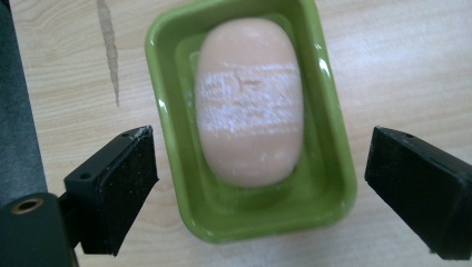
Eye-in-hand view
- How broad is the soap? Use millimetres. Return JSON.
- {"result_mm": 54}
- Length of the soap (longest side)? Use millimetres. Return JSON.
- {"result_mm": 88}
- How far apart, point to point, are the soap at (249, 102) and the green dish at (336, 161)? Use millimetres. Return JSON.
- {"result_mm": 53}
